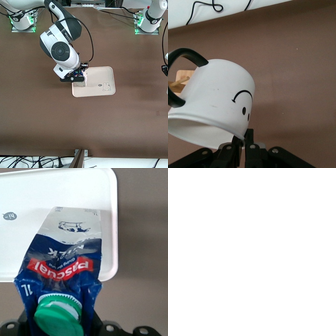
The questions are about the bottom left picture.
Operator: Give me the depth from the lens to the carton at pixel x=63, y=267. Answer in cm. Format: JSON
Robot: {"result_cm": 14.2}
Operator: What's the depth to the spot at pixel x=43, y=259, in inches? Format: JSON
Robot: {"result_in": 5.7}
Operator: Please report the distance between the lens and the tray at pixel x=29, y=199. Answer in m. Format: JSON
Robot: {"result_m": 0.339}
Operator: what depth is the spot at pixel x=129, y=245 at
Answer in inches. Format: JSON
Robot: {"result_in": 14.1}
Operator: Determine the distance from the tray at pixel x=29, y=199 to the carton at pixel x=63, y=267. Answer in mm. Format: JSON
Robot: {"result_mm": 241}
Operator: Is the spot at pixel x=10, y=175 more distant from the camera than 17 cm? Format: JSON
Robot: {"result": true}
